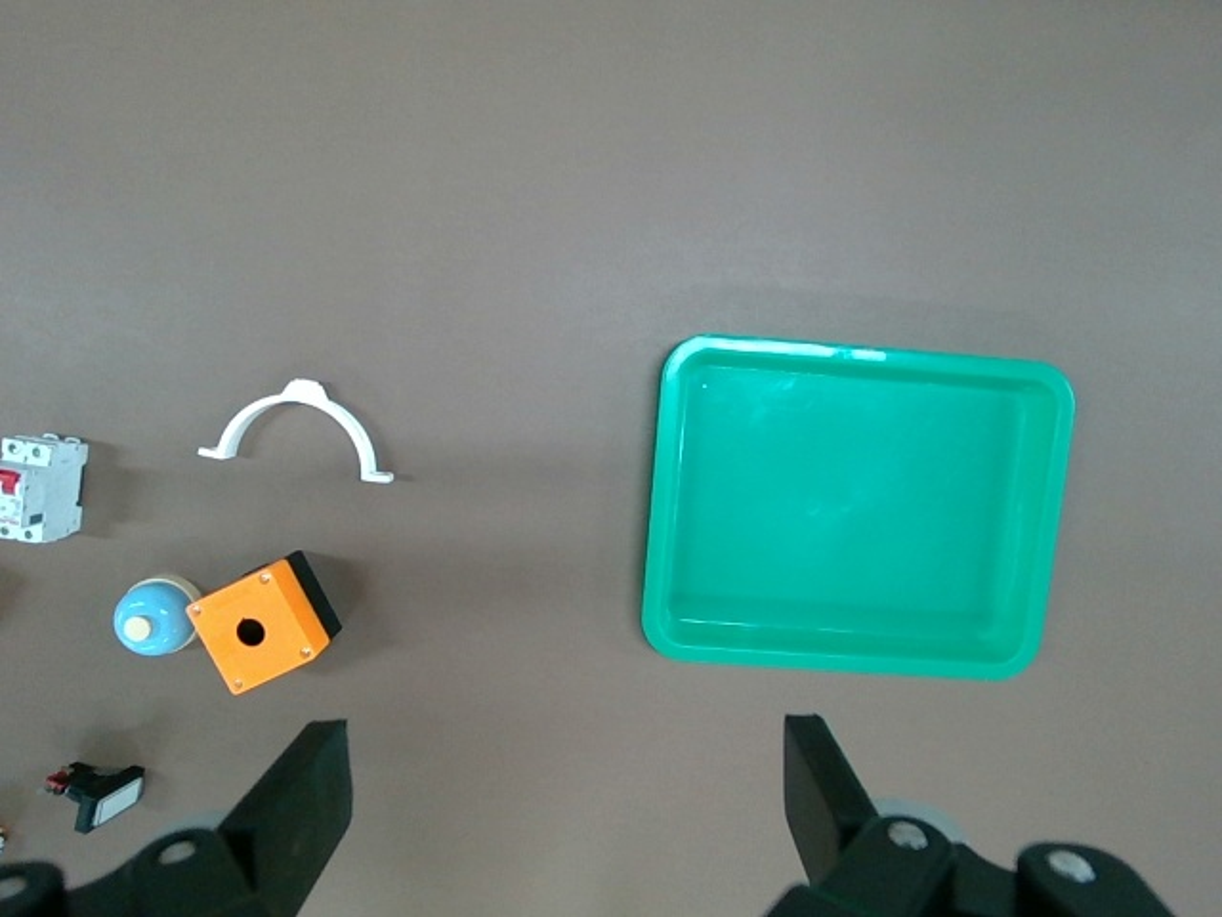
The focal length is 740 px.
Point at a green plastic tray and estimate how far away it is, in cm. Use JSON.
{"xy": [854, 514], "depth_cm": 61.9}
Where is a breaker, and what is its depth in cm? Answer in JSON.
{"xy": [41, 467], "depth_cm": 55.1}
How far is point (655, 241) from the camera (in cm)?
58.8
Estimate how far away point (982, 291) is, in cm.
59.9
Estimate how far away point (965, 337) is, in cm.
60.4
